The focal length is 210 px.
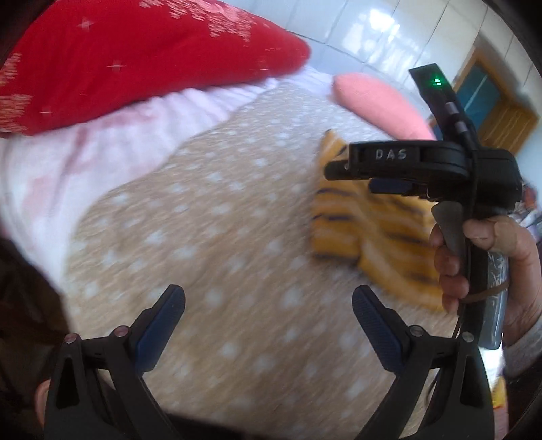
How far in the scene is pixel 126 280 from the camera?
11.6 centimetres

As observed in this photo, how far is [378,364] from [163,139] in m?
0.340

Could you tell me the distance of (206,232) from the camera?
16.0cm

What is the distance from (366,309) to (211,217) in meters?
0.135

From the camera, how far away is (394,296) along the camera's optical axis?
0.182 meters

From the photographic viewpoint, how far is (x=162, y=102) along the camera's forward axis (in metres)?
0.274

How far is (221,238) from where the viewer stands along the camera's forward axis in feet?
0.528

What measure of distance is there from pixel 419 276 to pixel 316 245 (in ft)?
0.400

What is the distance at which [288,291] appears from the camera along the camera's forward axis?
152 mm

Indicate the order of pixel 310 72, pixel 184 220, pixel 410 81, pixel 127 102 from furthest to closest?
pixel 410 81, pixel 310 72, pixel 127 102, pixel 184 220

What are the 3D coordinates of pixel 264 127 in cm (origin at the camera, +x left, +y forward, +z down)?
(0.7, 29.7, -15.3)

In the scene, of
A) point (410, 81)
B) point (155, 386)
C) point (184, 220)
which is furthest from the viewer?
point (410, 81)

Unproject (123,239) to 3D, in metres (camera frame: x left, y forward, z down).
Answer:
(0.109, 0.129, 0.010)

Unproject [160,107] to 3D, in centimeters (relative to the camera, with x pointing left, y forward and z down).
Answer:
(17.6, 26.5, -19.4)

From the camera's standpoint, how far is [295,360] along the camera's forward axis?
4.85 inches

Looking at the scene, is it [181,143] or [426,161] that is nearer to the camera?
[426,161]

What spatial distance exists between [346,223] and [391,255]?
5.7 cm

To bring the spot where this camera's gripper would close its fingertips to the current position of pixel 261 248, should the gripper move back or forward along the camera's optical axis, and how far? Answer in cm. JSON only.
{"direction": "forward", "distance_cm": 3.8}

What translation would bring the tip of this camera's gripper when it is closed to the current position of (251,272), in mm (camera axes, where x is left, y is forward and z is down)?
(13, 21, -1)

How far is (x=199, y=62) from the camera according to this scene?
267mm

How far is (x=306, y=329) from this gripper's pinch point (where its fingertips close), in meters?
0.050

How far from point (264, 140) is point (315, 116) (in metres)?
0.218

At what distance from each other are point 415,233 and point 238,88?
0.442 meters

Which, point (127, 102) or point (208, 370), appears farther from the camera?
point (127, 102)

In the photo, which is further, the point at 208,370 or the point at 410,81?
the point at 410,81

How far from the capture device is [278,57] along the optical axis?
42.1cm

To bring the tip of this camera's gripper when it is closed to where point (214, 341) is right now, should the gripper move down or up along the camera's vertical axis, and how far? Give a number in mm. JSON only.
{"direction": "down", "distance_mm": 40}
